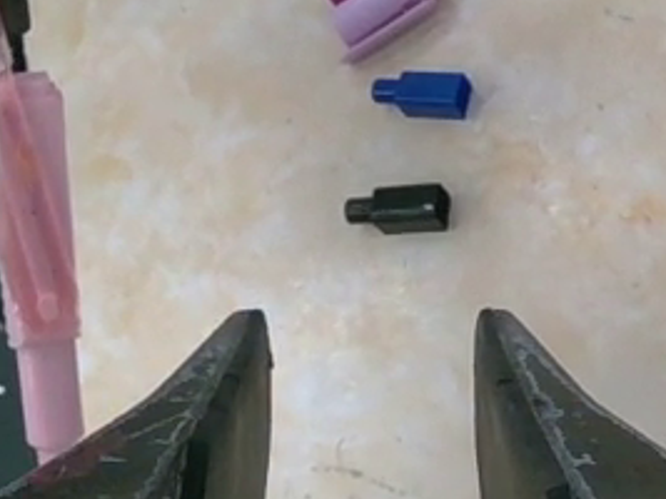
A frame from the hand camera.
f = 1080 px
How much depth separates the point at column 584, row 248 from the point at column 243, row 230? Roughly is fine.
Around 6 cm
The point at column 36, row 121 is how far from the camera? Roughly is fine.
Around 19 cm
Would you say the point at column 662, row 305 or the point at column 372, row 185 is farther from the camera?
The point at column 372, row 185
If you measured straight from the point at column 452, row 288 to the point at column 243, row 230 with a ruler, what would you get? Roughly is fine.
Around 9 cm
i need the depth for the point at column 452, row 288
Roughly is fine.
Around 34 cm
